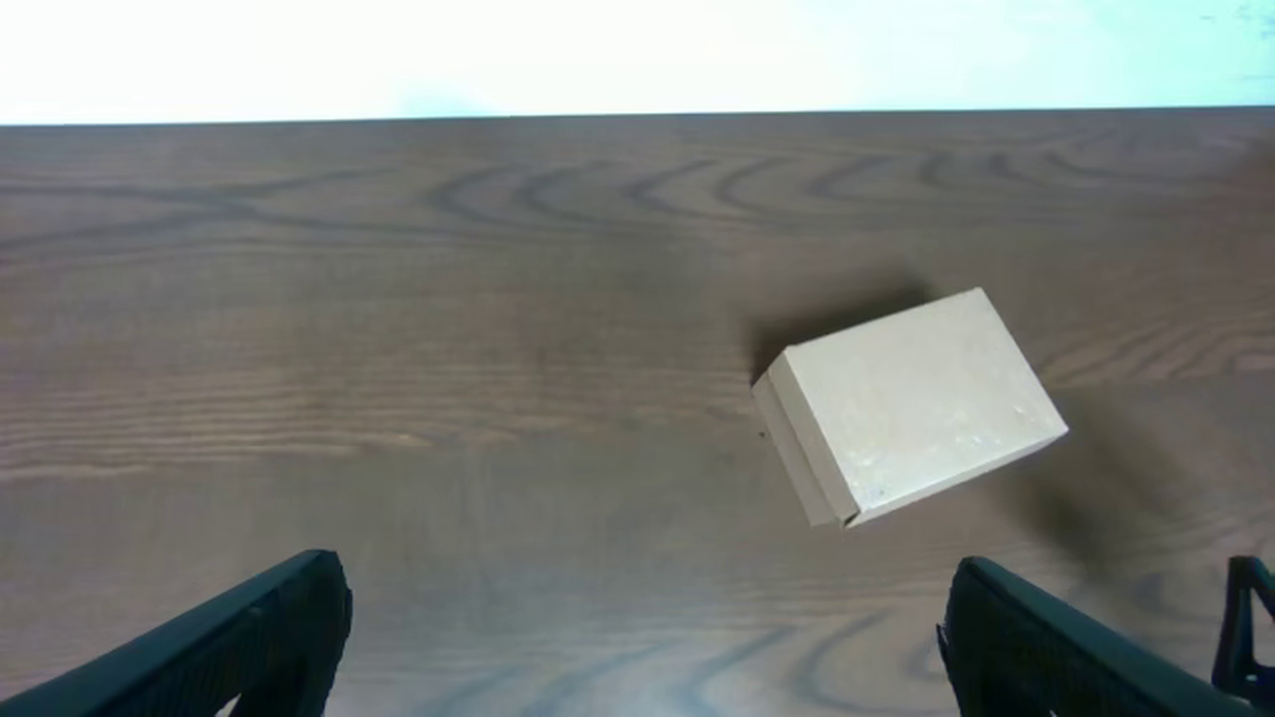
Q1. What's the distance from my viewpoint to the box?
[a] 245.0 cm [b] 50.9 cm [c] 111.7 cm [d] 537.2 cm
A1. b

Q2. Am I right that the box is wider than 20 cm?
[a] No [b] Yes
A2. a

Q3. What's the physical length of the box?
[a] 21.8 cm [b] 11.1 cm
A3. a

